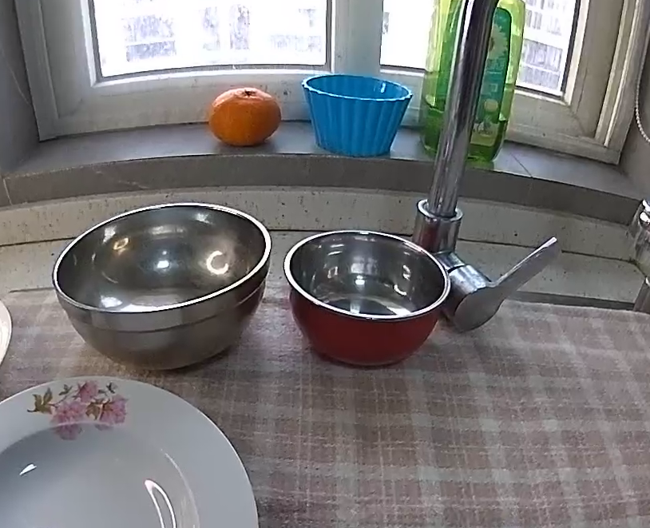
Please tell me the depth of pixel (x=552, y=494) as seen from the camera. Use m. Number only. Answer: 0.256
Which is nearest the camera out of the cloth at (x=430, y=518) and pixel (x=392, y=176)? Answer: cloth at (x=430, y=518)
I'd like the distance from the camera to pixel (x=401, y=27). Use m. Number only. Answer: 0.571
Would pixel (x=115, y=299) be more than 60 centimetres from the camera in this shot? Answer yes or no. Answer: No
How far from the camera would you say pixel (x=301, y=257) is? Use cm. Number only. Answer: 35.0
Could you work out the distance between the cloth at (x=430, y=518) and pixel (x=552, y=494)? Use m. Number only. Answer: 0.086
